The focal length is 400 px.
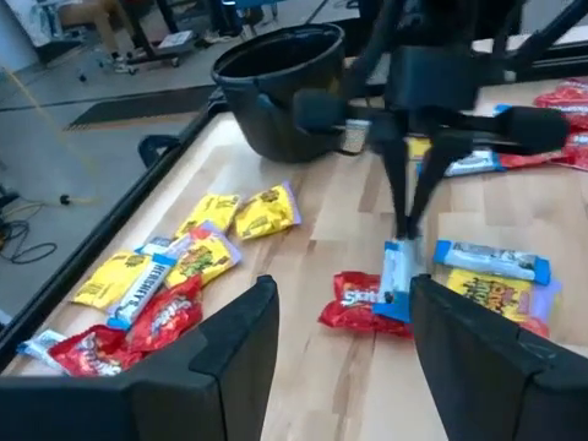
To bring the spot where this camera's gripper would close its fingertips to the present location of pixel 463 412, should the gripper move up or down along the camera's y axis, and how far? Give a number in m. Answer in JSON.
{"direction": "down", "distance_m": 0.017}

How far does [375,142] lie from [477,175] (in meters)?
0.212

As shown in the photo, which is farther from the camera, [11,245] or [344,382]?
[11,245]

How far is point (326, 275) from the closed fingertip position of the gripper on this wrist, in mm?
278

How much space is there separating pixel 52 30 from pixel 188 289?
6052 millimetres

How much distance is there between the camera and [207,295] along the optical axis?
0.405 m

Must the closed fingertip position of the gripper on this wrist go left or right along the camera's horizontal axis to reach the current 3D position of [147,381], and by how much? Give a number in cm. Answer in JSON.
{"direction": "left", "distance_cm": 2.9}

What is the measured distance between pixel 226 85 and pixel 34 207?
2583 mm

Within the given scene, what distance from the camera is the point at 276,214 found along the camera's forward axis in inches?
17.68

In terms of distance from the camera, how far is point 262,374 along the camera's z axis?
0.275 feet

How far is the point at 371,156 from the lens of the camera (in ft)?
1.682

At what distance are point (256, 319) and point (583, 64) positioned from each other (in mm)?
638

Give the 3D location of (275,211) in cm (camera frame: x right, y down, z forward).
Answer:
(-2.1, -1.0, 45.8)

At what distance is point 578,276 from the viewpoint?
31.2 centimetres

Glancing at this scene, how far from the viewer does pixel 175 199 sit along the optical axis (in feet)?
1.837

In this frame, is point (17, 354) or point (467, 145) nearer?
point (467, 145)

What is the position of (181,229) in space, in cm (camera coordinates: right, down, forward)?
(-13.6, 1.1, 49.0)

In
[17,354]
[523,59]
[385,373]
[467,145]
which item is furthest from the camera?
[523,59]

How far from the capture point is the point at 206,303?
399mm

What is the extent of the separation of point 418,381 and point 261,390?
0.238m

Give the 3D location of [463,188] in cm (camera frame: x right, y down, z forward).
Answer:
(18.5, -3.5, 42.4)

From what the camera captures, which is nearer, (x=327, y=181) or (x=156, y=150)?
(x=327, y=181)

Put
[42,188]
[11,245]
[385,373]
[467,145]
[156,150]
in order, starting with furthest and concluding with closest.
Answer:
[42,188], [11,245], [156,150], [385,373], [467,145]

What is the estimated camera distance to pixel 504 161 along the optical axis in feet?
1.407

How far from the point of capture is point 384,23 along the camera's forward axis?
0.905 feet

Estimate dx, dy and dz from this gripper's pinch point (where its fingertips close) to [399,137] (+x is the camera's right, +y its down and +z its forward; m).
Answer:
(0.060, -0.078, 0.168)

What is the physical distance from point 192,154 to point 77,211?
80.80 inches
